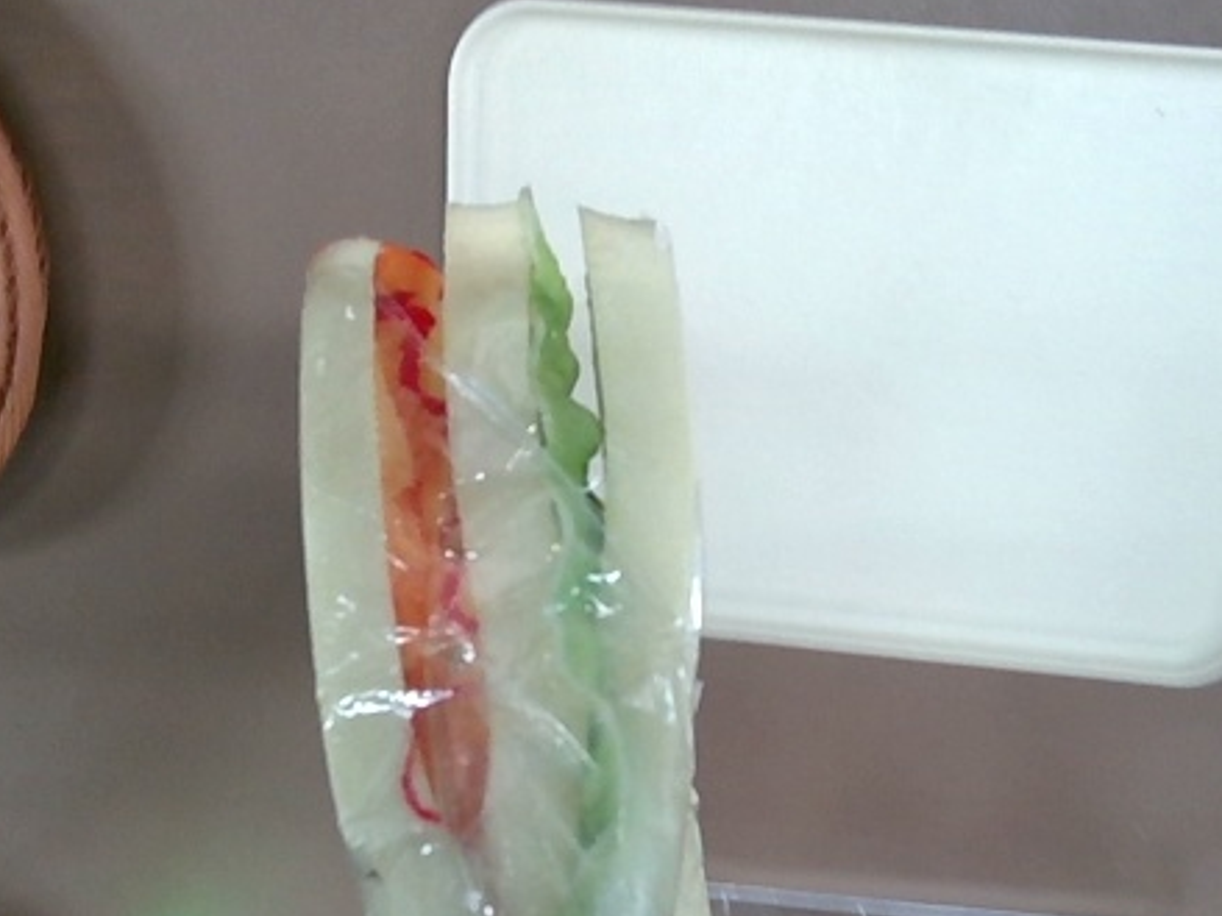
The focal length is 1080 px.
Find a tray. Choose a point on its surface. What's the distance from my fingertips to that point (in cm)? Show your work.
Where the fingertips would meet: pixel (556, 903), depth ≈ 16.3 cm
Tray: pixel (992, 349), depth ≈ 45.8 cm
Forward = object depth − fingertip depth = 45.8 − 16.3 = 29.5 cm
Right of the fingertips ≈ 16.3 cm
Down from the fingertips ≈ -14.1 cm
Distance = √(forward² + right² + down²) = √(29.5² + 16.3² + (-14.1)²) = 36.5 cm
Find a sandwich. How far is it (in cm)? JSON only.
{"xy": [496, 683], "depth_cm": 12.4}
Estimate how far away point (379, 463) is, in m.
0.131
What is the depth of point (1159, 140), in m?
0.422
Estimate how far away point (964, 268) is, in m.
0.447
